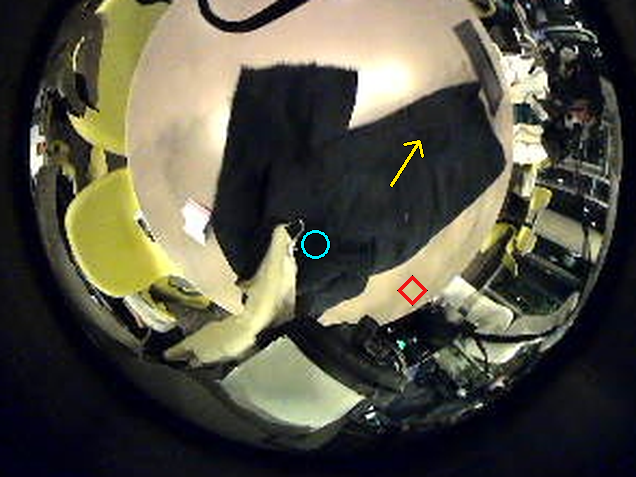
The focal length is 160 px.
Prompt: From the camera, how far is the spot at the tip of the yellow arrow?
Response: Approx. 16.7 centimetres

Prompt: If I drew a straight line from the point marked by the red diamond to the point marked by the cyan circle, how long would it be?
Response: Approx. 30.8 centimetres

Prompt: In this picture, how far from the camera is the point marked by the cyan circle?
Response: Approx. 20.8 centimetres

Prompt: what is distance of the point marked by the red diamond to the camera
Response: Approx. 37.8 centimetres

